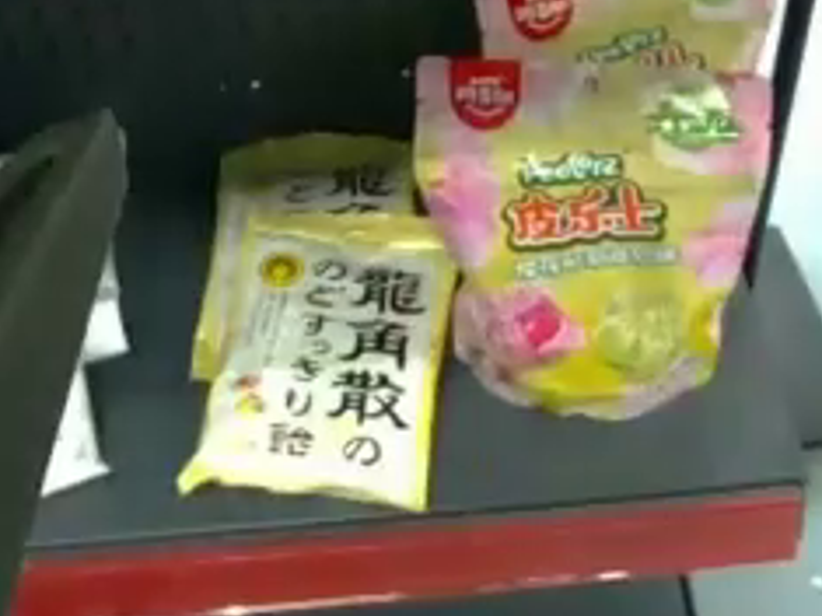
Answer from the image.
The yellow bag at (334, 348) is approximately 11.7 centimeters in width.
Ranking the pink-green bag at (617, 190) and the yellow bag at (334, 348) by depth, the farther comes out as the yellow bag.
